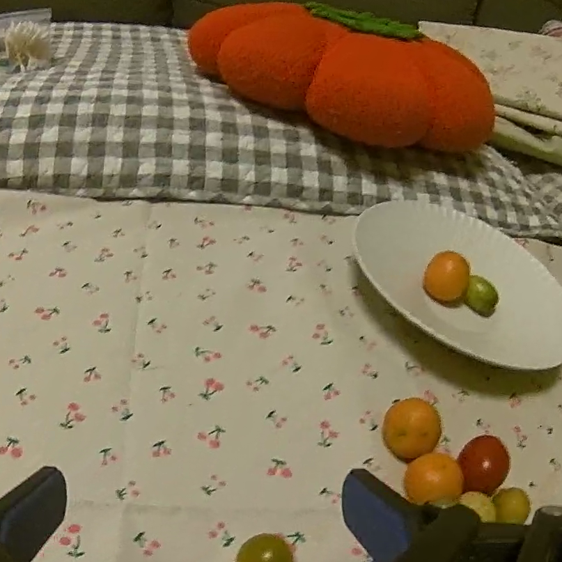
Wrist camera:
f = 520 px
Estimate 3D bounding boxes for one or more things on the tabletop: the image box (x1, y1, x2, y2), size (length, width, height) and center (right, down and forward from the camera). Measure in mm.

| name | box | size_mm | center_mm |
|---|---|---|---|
| red tomato | [457, 435, 510, 494] | [31, 30, 29] | [124, 110, 283] |

